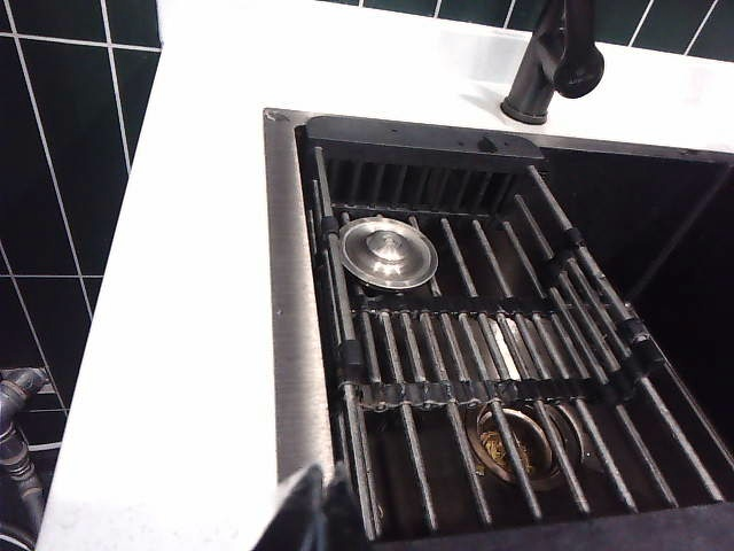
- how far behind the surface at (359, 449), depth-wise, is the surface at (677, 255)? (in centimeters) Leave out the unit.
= 33
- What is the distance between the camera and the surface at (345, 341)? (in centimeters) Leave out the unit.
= 29
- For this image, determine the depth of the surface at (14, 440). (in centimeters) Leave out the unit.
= 83
